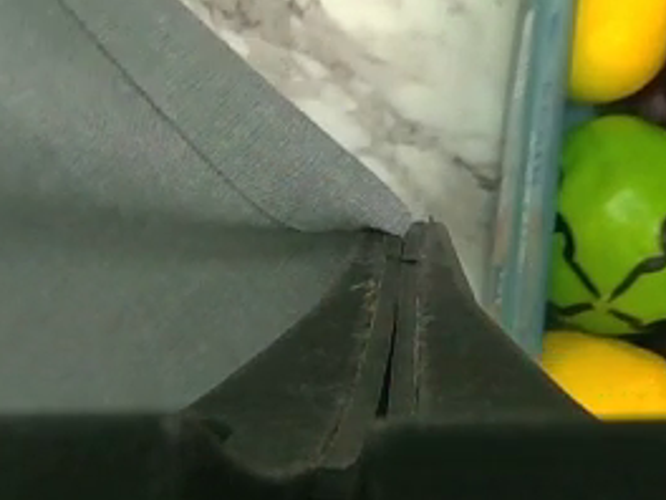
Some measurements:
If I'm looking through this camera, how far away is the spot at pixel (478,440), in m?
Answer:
0.04
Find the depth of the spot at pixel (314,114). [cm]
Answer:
38
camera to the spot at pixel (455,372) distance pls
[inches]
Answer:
4
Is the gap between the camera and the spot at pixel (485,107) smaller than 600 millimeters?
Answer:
yes
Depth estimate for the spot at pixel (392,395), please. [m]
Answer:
0.09
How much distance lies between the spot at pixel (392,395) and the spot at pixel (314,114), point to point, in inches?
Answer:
12
